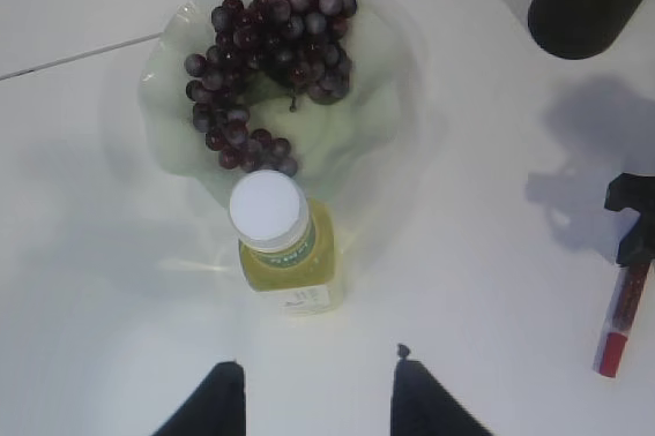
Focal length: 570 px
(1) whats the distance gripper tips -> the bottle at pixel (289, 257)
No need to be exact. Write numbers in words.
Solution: Twenty centimetres.
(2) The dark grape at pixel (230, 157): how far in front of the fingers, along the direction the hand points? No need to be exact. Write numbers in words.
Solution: Thirty-nine centimetres.
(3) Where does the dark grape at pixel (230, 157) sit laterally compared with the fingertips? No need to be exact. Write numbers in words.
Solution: Left by seven centimetres.
